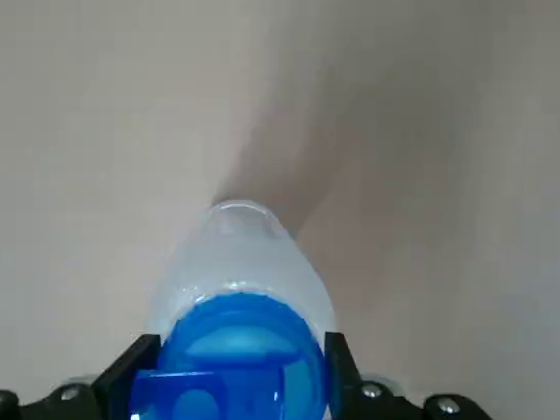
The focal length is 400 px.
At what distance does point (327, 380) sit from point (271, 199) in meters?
0.211

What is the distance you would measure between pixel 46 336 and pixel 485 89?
1.404 feet

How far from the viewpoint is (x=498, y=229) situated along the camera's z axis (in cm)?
35.0

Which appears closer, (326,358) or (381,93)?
(326,358)

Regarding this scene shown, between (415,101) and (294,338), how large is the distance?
0.252 meters

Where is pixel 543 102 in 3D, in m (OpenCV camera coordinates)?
(0.217, -0.089, 0.337)

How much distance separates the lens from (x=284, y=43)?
1.027 ft

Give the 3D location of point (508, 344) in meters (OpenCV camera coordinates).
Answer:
(0.212, 0.125, 0.372)

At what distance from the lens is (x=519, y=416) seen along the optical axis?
15.28 inches

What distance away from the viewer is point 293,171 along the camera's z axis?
33.0 centimetres

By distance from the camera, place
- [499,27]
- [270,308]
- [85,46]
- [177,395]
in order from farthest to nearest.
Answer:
[499,27] → [85,46] → [270,308] → [177,395]

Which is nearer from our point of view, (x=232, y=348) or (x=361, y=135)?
(x=232, y=348)

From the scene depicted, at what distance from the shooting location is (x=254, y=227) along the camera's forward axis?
9.93 inches

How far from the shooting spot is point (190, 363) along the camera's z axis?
131 millimetres

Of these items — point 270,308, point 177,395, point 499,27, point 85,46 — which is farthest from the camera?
point 499,27

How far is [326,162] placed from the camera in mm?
330

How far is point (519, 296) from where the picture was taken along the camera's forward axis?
36.2cm

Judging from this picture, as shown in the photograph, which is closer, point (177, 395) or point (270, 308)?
point (177, 395)

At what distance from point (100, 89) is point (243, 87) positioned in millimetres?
112

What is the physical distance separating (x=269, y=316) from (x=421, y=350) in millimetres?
276

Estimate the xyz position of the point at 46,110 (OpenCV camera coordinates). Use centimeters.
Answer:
(-18.4, -7.9, 30.6)

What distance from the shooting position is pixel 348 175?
0.333 meters

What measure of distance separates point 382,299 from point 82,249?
26.1cm
